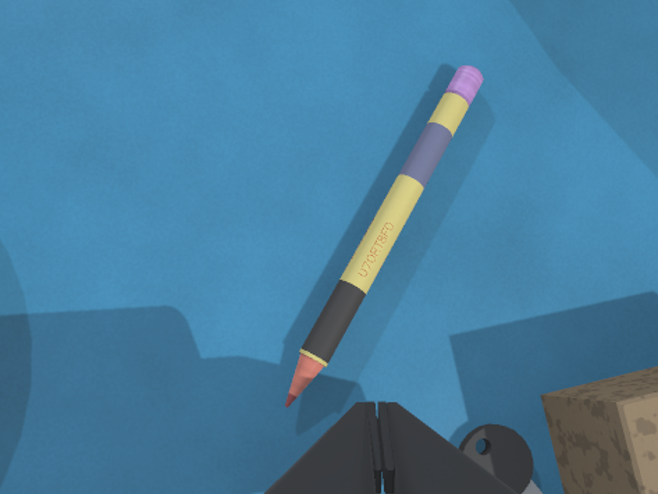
What is the distance between the camera and the pen at x=384, y=230? [cm]
15.7 cm
Does the key at x=508, y=462 fall at a range of less than 20 cm from the camera? (Y/N)
Y
What distance is the spot at x=35, y=124 from the camera at? [cm]
15.6 cm
How far does the key at x=508, y=462 sit from the pen at x=384, y=230? [cm]
6.4 cm
Range to the spot at x=259, y=127? [cm]
16.4 cm
Estimate the true distance between the spot at x=35, y=124 and the spot at x=288, y=21. [cm]
6.8 cm
